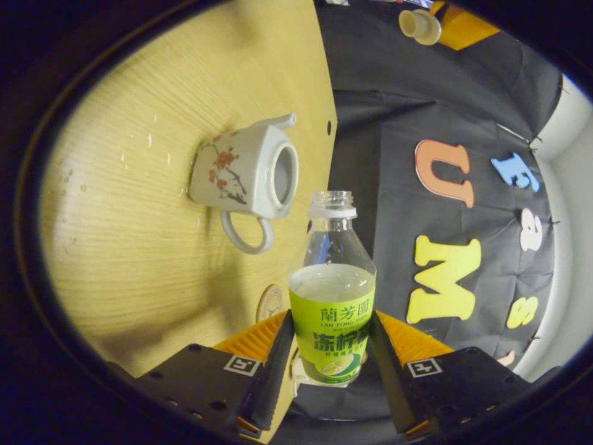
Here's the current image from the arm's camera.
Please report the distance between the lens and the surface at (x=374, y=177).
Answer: I'd estimate 68.0 centimeters.
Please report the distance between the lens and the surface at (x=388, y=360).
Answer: I'd estimate 6.4 centimeters.
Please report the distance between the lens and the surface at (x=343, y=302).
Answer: I'd estimate 9.7 centimeters.
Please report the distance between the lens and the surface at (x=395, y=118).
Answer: I'd estimate 74.8 centimeters.
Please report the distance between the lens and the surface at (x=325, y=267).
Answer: I'd estimate 10.8 centimeters.
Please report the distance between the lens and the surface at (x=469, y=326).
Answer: I'd estimate 44.7 centimeters.
